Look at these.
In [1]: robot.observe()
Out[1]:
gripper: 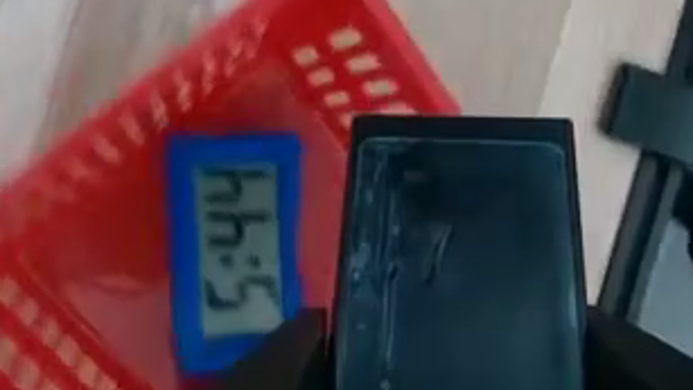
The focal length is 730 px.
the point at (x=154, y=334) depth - 7.8 inches.
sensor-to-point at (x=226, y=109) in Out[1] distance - 7.8 inches.
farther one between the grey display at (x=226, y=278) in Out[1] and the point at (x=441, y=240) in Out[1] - The grey display at (x=226, y=278) in Out[1].
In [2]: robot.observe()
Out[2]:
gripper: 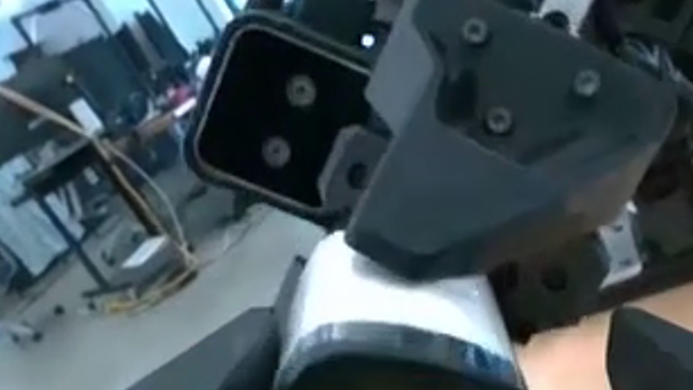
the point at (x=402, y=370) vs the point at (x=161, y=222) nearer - The point at (x=402, y=370).
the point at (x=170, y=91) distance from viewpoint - 194.8 inches.
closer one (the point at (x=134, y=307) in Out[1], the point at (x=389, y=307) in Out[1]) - The point at (x=389, y=307) in Out[1].
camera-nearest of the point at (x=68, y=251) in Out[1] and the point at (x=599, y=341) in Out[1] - The point at (x=599, y=341) in Out[1].
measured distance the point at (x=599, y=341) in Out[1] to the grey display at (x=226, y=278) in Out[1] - 4.2 inches.
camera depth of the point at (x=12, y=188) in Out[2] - 169.7 inches.
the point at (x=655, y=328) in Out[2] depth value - 3.8 inches.
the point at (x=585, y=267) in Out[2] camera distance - 6.8 inches.
